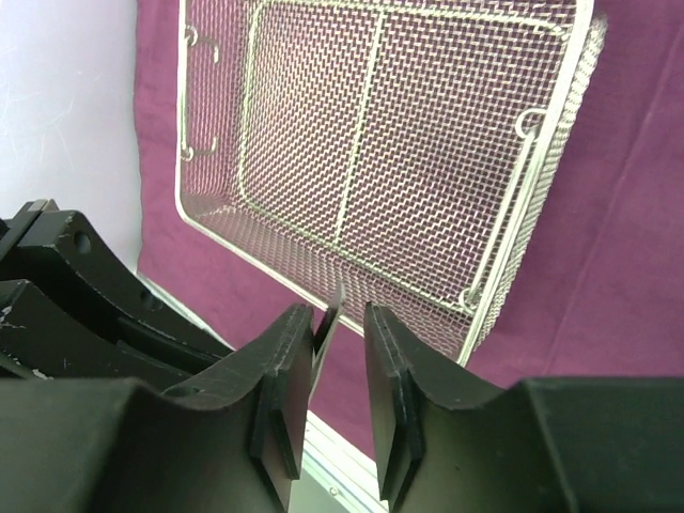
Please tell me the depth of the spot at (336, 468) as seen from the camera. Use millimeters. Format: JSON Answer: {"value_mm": 483}
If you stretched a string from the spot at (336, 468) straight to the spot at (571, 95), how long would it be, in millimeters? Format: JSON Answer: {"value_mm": 442}
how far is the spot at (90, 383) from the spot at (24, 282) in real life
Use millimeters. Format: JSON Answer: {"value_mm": 104}
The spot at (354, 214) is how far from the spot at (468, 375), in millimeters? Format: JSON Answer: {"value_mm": 309}
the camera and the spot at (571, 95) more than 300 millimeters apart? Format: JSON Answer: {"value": false}
